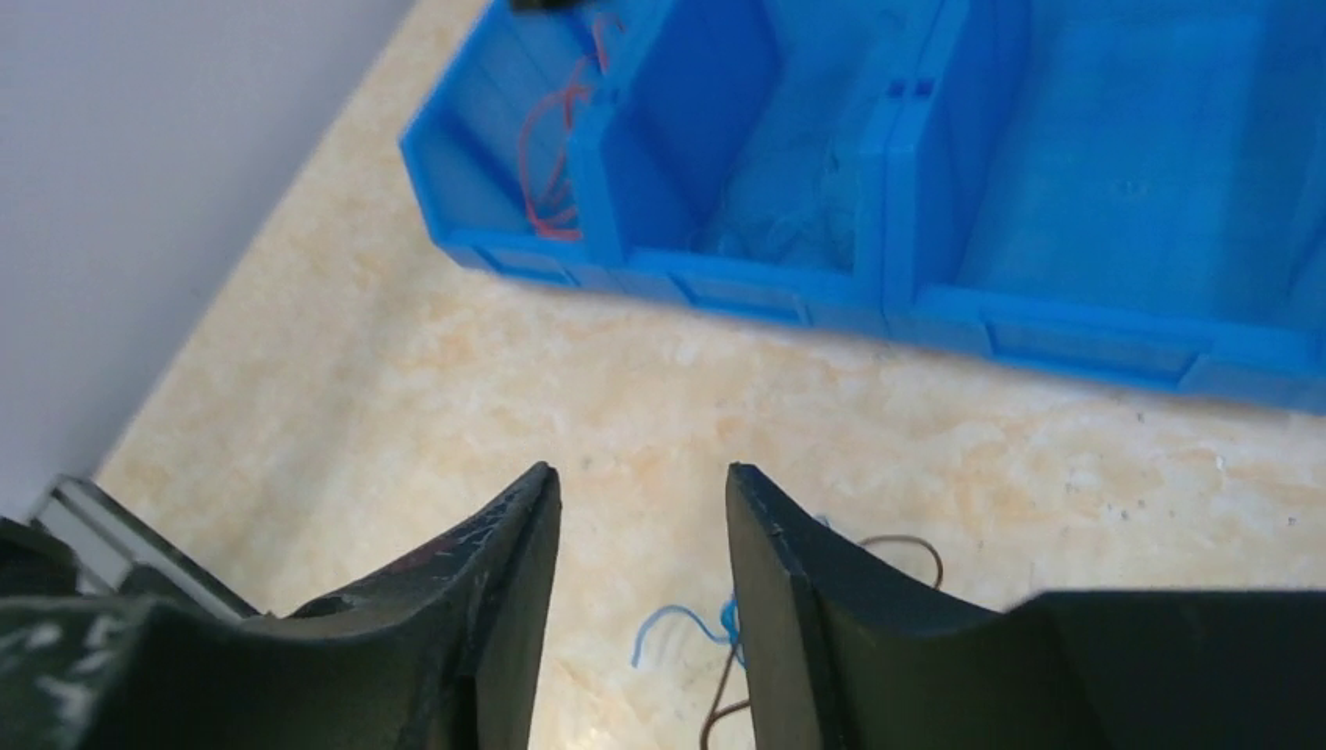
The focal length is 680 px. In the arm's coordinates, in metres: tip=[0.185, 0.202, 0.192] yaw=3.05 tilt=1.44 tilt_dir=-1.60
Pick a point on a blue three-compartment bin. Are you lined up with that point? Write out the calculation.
Blue three-compartment bin: at (1006, 180)
Where the gripper would land if lowered straight down: (832, 630)
Gap right in the picture ≈ 0.122 m
Gap up in the picture ≈ 0.209 m
Picture right, in the arm's axes = (cos(yaw), sin(yaw)) = (cos(3.05), sin(3.05)) = (-0.996, 0.091)
Picture up, in the arm's axes = (-sin(yaw), cos(yaw)) = (-0.091, -0.996)
Move = gap right * picture right + gap up * picture up = 0.122 * (-0.996, 0.091) + 0.209 * (-0.091, -0.996) = (-0.141, -0.197) m
Target = tip + move = (0.185, 0.202) + (-0.141, -0.197) = (0.044, 0.005) m
Distance to move = sqrt((-0.141)^2 + (-0.197)^2) = 0.242 m
Lined up (within 0.02 m)? 0.242 >= 0.02, so no
